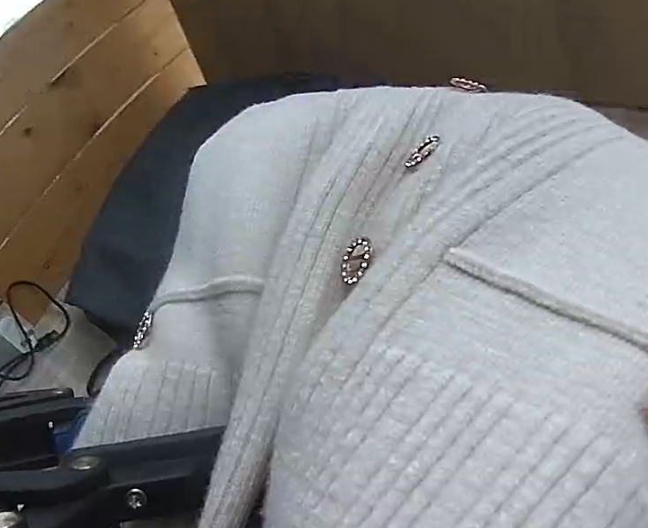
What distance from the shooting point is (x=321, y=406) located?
0.089 metres

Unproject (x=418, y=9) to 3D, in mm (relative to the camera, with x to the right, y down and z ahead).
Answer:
(74, -215, 418)

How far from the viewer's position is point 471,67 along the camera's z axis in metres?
0.424

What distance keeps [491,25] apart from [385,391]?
0.387 meters

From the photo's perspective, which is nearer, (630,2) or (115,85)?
(630,2)

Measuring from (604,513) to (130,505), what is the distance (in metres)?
0.096

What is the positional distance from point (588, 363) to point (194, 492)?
3.46 inches

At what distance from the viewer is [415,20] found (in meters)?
0.427

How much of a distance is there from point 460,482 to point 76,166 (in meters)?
0.637

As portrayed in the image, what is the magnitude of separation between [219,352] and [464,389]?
7.5 centimetres

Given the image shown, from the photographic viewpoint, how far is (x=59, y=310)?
22.15 inches

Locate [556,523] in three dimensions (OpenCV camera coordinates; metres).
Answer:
(0.032, 0.034, 0.063)

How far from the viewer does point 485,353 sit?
3.29 inches

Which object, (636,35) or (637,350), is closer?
(637,350)

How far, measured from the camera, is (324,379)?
9.2 cm

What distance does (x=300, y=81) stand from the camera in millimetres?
437

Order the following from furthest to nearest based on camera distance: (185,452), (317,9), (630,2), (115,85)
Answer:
(115,85)
(317,9)
(630,2)
(185,452)

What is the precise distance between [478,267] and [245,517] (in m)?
0.067

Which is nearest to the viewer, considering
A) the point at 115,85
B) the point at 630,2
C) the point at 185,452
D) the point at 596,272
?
the point at 596,272

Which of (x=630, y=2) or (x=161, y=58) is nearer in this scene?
(x=630, y=2)

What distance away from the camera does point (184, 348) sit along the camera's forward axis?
14.0 cm

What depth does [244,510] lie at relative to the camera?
0.330ft

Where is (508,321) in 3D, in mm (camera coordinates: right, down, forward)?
(30, 9, 87)
